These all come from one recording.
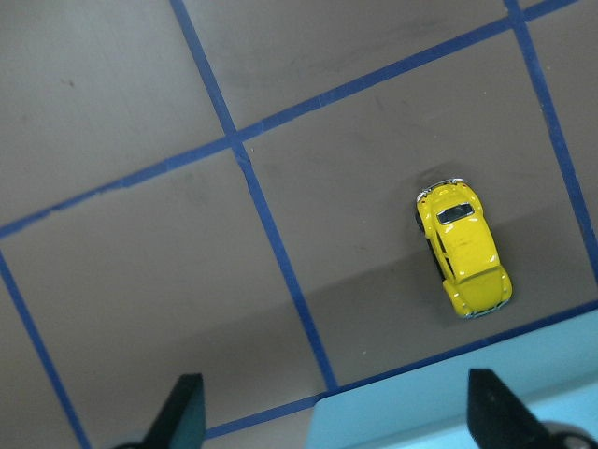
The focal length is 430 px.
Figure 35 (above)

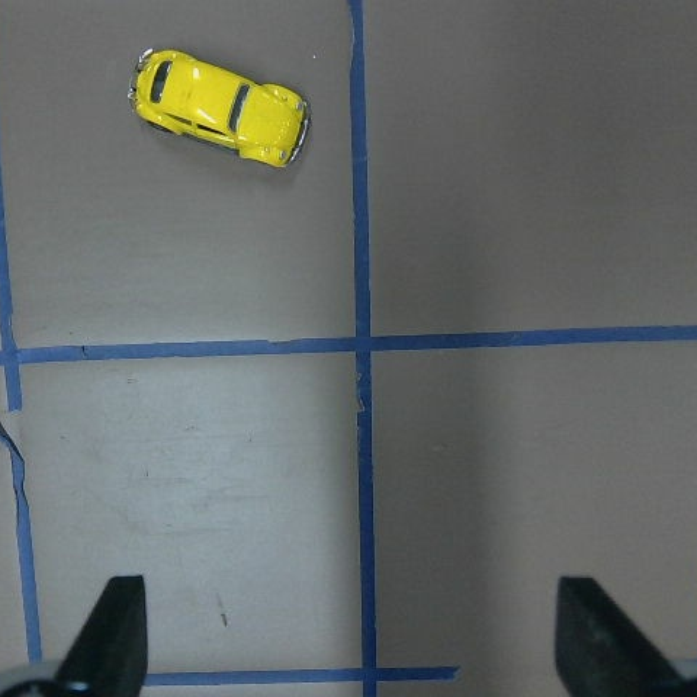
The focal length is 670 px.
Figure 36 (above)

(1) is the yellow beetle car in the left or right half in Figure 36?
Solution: left
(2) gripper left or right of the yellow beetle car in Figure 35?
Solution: left
